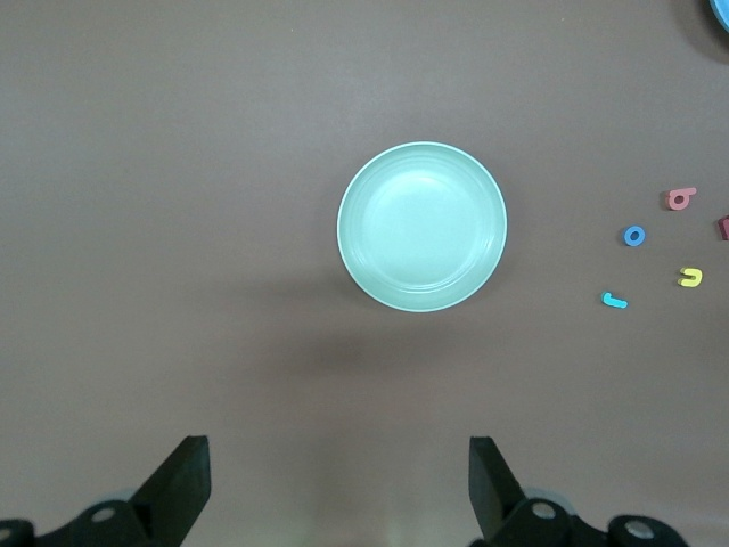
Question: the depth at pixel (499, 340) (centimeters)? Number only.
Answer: 57.2

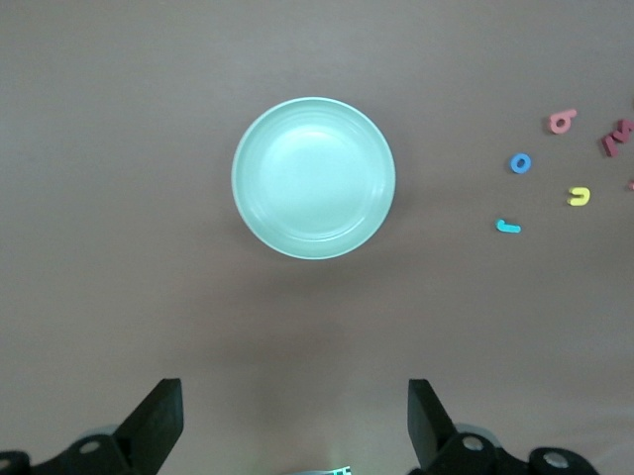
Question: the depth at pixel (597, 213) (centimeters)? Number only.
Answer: 51.4

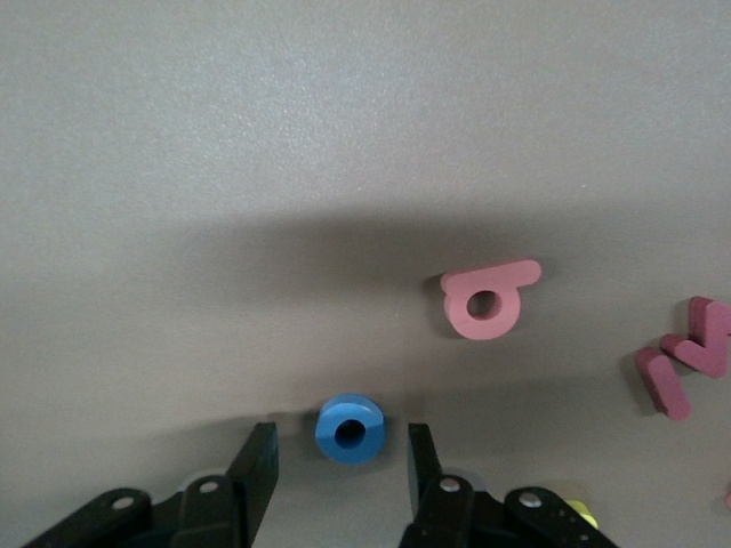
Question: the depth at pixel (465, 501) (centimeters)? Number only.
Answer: 10.9

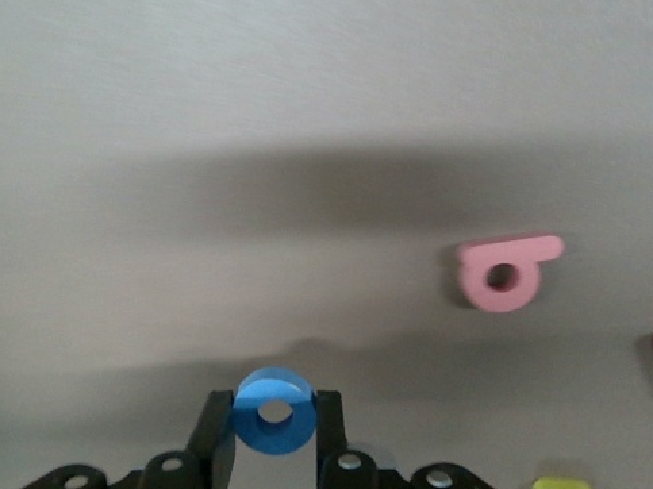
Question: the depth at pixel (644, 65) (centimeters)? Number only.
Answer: 16.9

